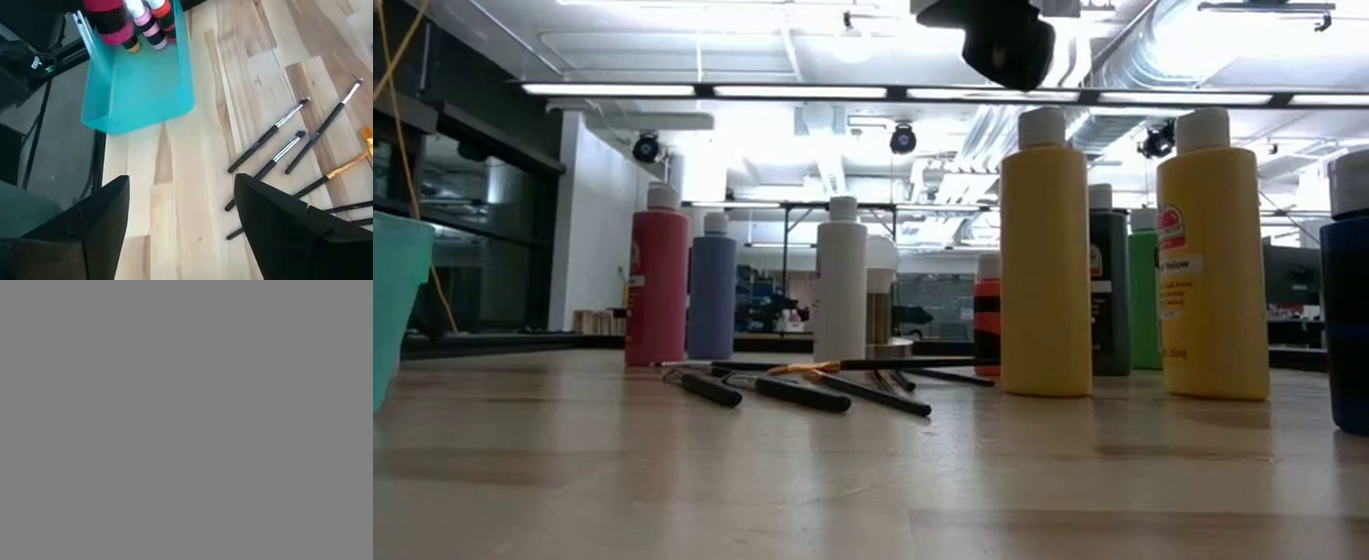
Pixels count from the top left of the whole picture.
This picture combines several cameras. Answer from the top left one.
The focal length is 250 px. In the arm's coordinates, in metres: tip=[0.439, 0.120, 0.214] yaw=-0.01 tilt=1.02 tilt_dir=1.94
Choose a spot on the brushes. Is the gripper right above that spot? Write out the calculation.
Brushes: at (284, 150)
Where the gripper would land: (279, 249)
Error right in the image ~ 0.033 m
Error up in the image ~ 0.106 m
Image right, in the arm's axes = (cos(yaw), sin(yaw)) = (cos(-0.01), sin(-0.01)) = (1.000, -0.010)
Image up, in the arm's axes = (-sin(yaw), cos(yaw)) = (0.010, 1.000)
Move = error right * image right + error up * image up = 0.033 * (1.000, -0.010) + 0.106 * (0.010, 1.000) = (0.034, 0.106) m
Target = tip + move = (0.439, 0.120) + (0.034, 0.106) = (0.473, 0.226) m
Length of the move = sqrt(0.034**2 + 0.106**2) = 0.111 m
Lined up (within 0.02 m)? 0.111 >= 0.02, so no
